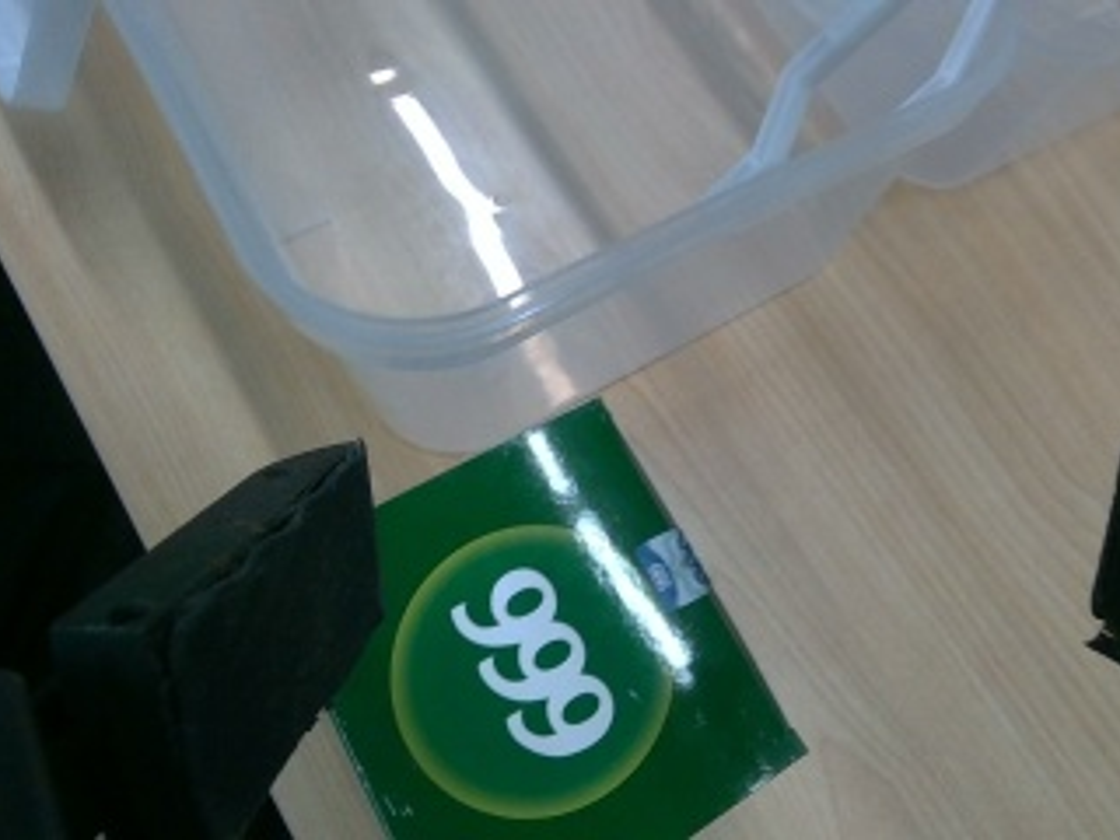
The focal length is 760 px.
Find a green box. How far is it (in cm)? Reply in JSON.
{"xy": [558, 708], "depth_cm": 14.6}
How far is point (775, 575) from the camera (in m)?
0.241
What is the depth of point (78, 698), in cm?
5.5
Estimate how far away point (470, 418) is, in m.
0.235
